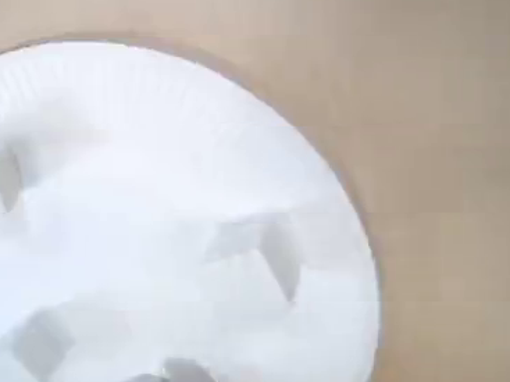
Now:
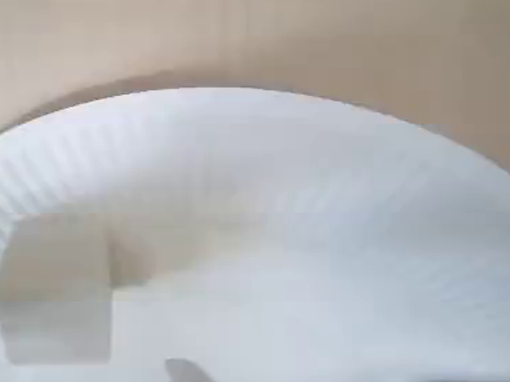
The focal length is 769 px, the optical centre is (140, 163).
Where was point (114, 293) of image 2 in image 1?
[21, 194]
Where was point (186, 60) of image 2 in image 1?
[40, 15]
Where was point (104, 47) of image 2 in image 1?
out of view
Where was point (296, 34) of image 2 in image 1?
out of view
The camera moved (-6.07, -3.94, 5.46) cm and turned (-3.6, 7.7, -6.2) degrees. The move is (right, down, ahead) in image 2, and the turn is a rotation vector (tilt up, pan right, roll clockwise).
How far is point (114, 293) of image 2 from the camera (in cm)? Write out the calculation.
Same point in image 1: (21, 194)
Lens distortion: small
Corrected for the turn = (21, 194) rotated by (3.6, -7.7, 6.2) degrees = (-88, 127)
Disparity in x = -88 - 114 = -202 px
Pixels from centre = -88 - 140 = -228 px
Depth = (focal length × move right - pixels from centre × move ahead) / disparity = (769 × (-6.07) - (-228) × 5.46) / (-202) = (-4667.83 - (-1244.88)) / (-202) = -3422.95 / (-202) = 16.9 cm
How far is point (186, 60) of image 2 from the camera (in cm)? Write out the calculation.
Same point in image 1: (40, 15)
Lens distortion: small
Corrected for the turn = (40, 15) rotated by (3.6, -7.7, 6.2) degrees = (-50, -56)
Disparity in x = -50 - 186 = -236 px
Pixels from centre = -50 - 140 = -190 px
Depth = (focal length × move right - pixels from centre × move ahead) / disparity = (769 × (-6.07) - (-190) × 5.46) / (-236) = (-4667.83 - (-1037.4)) / (-236) = -3630.43 / (-236) = 15.4 cm
